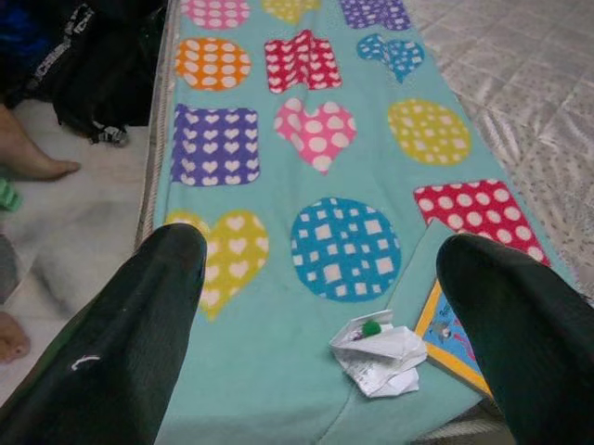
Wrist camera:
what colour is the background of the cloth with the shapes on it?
it's a light teal colour.
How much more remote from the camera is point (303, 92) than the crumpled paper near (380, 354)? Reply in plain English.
Just about 224 mm.
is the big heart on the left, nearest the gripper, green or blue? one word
yellow
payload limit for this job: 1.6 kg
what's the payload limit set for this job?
1.6 kg
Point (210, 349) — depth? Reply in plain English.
Around 351 mm.
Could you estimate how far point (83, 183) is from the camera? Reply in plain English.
About 914 mm from the camera.
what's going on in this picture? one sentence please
a gripper with two dark fingers is held over a patterned cloth, with a crumpled piece of paper and a colorful book-like item lying on it.
